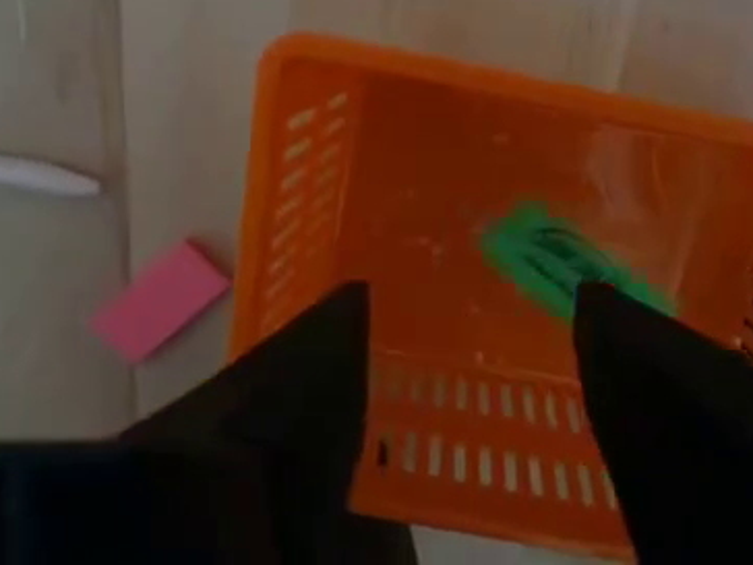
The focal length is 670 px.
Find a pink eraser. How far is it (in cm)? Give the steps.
Location: (178, 284)
Endpoints: (136, 278), (182, 326)
Apparent size = √((182 − 136)² + (326 − 278)²) = 66 px
Real size ≈ 2.1 cm
Depth = focal length × real size ÷ apparent size = 670 × 2.1 ÷ 66 = 21.3 cm
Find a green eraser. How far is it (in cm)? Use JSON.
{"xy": [543, 255], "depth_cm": 19.5}
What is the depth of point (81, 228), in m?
0.21
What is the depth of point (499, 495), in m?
0.19
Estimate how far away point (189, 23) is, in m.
0.19
